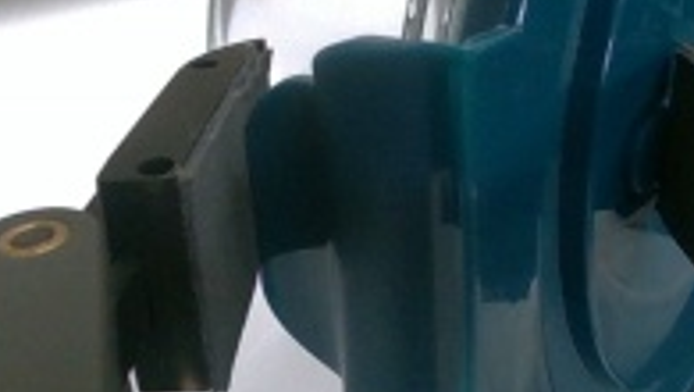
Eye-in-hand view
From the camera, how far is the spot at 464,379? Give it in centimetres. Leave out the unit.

9.0

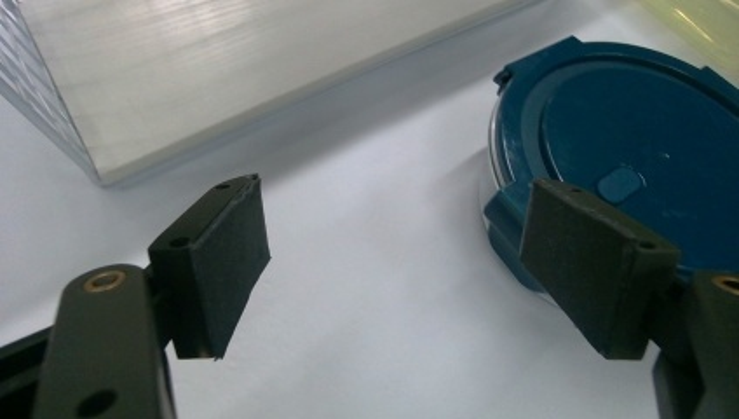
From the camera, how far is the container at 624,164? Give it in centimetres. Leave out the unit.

16.2

